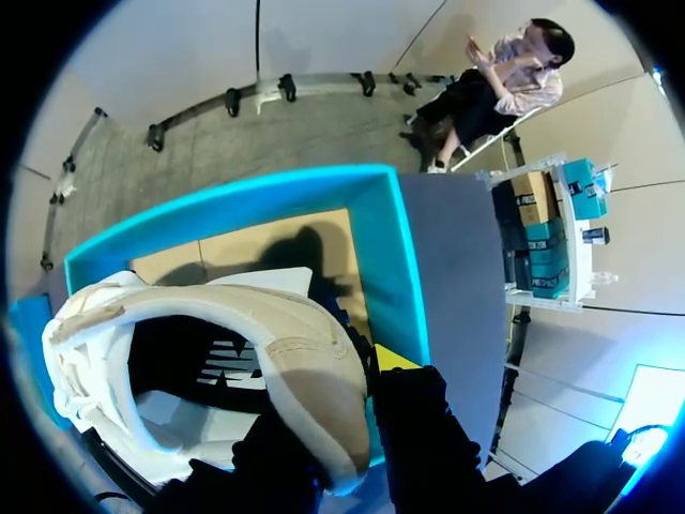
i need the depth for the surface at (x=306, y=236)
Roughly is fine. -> 11 inches
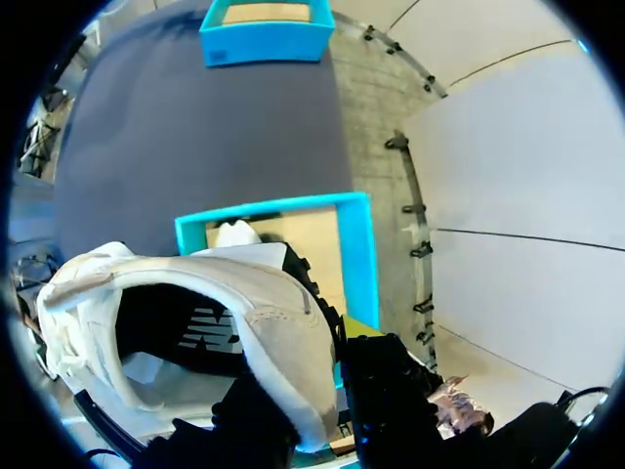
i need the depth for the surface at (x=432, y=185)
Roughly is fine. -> 49 inches
